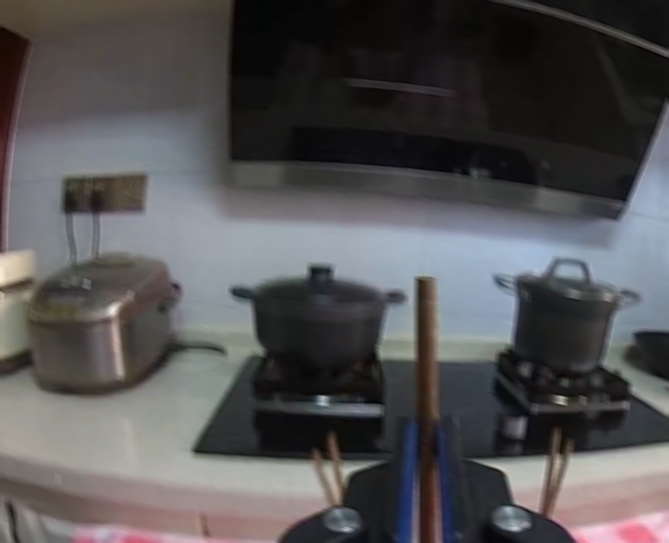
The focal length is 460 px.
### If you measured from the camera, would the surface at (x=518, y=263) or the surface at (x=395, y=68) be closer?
the surface at (x=395, y=68)

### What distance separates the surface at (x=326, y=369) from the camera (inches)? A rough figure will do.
about 28 inches

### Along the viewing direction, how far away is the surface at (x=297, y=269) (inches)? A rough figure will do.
about 41 inches

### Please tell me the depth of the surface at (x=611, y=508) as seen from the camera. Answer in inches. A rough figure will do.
about 19 inches

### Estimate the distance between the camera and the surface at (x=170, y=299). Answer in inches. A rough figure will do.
about 35 inches

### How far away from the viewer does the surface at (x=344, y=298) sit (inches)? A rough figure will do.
about 28 inches

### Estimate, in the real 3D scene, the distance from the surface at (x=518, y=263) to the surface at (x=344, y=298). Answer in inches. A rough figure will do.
about 22 inches

